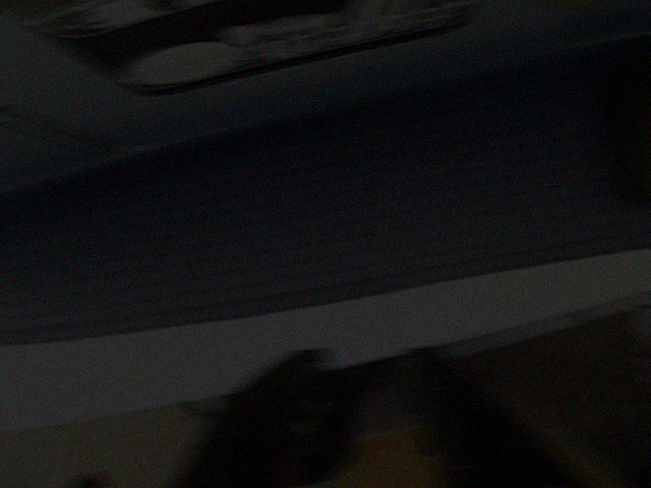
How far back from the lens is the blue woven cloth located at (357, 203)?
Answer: about 29.1 centimeters
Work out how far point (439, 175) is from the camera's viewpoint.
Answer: about 28.8 centimeters
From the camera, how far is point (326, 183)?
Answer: about 29.0 centimeters
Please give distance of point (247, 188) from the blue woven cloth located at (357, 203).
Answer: about 4.9 centimeters
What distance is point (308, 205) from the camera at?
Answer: about 29.2 centimeters
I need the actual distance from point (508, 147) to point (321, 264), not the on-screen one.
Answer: about 9.5 centimeters
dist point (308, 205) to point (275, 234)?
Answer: about 1.9 centimeters
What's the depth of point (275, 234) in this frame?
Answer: about 29.4 centimeters
